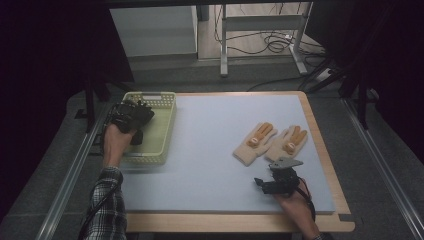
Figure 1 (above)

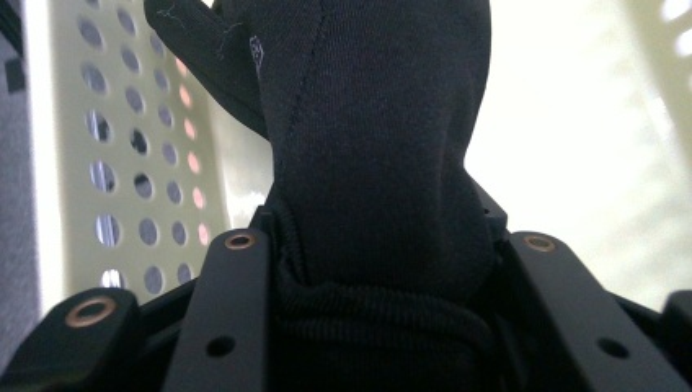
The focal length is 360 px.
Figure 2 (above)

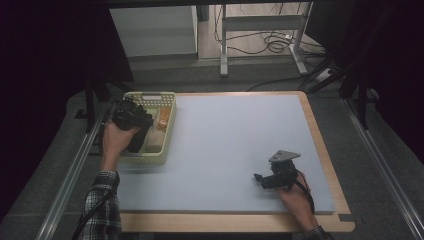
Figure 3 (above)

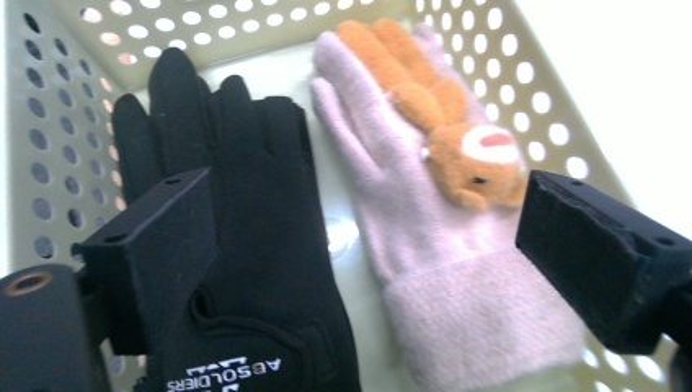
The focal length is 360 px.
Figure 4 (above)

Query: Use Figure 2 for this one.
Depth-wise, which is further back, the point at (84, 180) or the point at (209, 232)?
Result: point at (209, 232)
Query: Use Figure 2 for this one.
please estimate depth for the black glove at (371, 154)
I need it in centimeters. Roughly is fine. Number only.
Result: 7
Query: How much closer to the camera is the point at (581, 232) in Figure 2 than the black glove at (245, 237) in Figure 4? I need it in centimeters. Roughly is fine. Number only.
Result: 3
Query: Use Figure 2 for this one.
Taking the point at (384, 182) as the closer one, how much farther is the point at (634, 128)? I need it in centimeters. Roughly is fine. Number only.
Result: 7
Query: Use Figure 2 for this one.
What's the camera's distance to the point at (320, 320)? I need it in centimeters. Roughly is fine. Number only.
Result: 7
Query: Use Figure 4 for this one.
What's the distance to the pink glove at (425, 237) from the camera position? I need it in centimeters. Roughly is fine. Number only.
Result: 16
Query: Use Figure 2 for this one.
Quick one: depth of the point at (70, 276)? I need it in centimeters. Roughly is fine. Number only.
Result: 8
